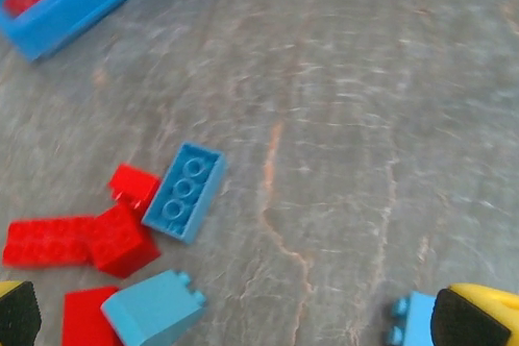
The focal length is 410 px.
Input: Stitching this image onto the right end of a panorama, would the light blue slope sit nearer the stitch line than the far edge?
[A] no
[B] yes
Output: B
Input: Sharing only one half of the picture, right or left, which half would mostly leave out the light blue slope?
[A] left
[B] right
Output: B
